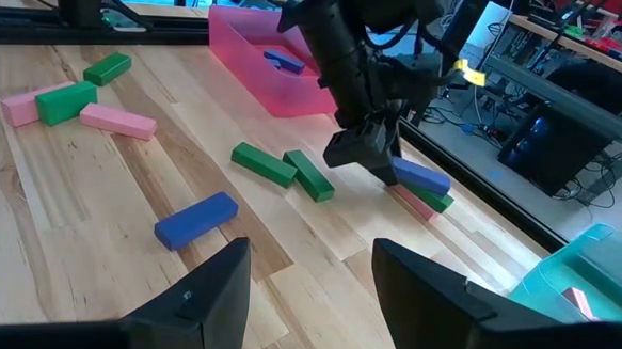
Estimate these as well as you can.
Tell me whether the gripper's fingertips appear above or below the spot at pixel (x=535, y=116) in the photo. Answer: below
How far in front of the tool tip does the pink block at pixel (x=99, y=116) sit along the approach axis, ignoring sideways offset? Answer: roughly 280 mm
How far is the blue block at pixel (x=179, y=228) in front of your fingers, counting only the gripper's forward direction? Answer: roughly 166 mm
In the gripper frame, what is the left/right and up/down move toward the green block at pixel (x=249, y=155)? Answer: 56 mm left; 43 mm down
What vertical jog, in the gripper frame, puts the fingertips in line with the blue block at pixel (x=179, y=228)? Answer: 75 mm down
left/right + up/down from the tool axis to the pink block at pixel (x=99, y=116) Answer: 214 mm left; 1 mm up
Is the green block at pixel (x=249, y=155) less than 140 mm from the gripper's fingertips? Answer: no
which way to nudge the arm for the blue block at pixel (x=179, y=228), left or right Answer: left
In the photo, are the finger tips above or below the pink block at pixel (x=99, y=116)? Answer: below
